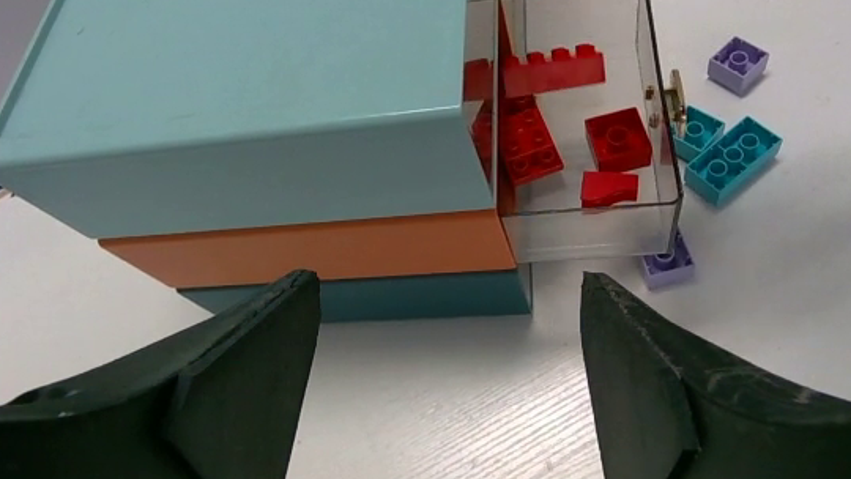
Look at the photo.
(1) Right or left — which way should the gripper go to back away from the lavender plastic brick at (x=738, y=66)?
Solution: left
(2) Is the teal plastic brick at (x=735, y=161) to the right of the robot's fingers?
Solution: Yes
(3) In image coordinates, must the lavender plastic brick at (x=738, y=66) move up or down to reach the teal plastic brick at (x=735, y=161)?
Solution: down
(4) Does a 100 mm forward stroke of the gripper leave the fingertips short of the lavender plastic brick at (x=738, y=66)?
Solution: Yes
